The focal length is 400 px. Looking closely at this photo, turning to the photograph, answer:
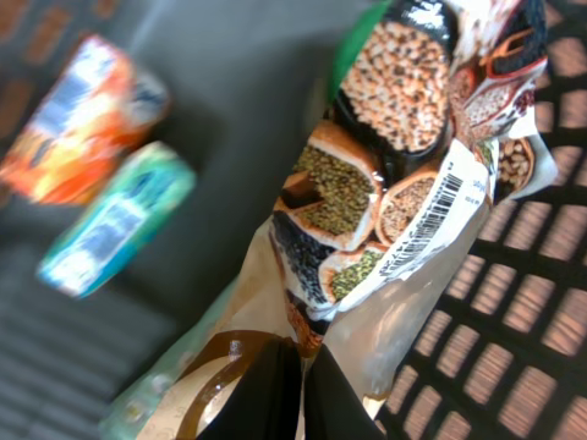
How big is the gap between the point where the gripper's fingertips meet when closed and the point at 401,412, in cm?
14.7

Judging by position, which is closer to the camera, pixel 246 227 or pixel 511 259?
pixel 511 259

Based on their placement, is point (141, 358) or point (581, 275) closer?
point (581, 275)

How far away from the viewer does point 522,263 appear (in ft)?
0.622

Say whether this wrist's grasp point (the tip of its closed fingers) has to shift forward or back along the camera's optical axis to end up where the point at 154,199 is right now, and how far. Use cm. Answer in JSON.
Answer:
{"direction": "forward", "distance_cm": 8.2}

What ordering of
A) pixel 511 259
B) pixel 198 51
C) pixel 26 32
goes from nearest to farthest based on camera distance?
pixel 26 32 → pixel 511 259 → pixel 198 51

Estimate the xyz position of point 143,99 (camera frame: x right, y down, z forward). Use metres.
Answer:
(-0.072, -0.058, 0.190)

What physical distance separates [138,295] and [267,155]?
0.358ft

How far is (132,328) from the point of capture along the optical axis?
9.01 inches

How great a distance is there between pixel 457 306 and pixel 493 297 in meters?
0.023

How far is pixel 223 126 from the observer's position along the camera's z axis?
226 mm

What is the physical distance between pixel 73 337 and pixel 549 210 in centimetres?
26.2

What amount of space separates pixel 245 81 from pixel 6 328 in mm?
193

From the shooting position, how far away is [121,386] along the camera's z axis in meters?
0.231

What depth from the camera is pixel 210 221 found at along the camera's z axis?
229mm

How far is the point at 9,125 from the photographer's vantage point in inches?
6.86

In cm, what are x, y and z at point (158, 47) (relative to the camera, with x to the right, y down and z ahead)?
(-7.5, -9.6, 21.9)

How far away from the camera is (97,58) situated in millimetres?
169

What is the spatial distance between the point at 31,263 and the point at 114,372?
7.7cm

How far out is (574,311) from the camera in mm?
155

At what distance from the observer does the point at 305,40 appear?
0.228m

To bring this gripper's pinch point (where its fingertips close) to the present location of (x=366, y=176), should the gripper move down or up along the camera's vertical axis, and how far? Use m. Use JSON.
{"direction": "up", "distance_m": 0.042}

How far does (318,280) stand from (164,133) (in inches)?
6.97

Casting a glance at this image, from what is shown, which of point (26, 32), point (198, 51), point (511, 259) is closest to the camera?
point (26, 32)

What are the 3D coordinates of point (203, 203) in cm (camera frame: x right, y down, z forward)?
(-5.2, -0.9, 22.8)

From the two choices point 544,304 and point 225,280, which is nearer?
point 544,304

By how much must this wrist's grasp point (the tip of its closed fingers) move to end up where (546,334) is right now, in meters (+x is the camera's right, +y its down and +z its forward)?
(0.104, 0.013, 0.066)
